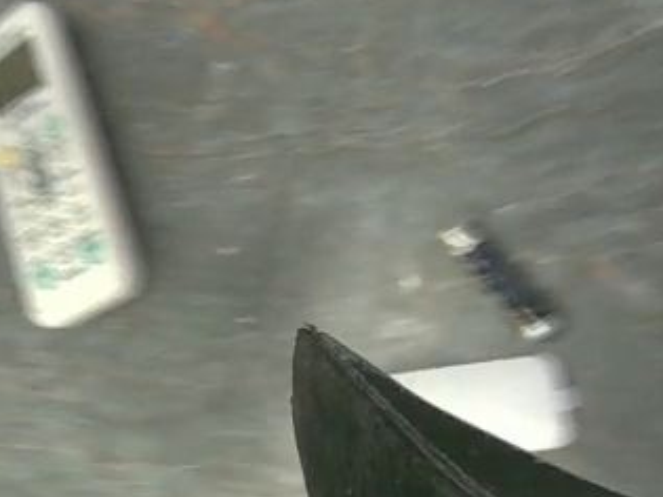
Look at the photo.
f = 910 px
Comparing the spot at pixel (95, 468) with the spot at pixel (598, 407), the nearer to the camera is the spot at pixel (598, 407).
Checking the spot at pixel (459, 57) against the spot at pixel (386, 483), the farther from the camera turns out to be the spot at pixel (459, 57).
The image puts the spot at pixel (253, 289) at a depth of 32.9 centimetres.
The spot at pixel (487, 51) is at a depth of 30.6 centimetres.
Looking through the camera, the spot at pixel (443, 262) is about 30.5 centimetres away.
The segment joining the spot at pixel (487, 51) and the spot at pixel (598, 407) has a length of 11.3 centimetres.
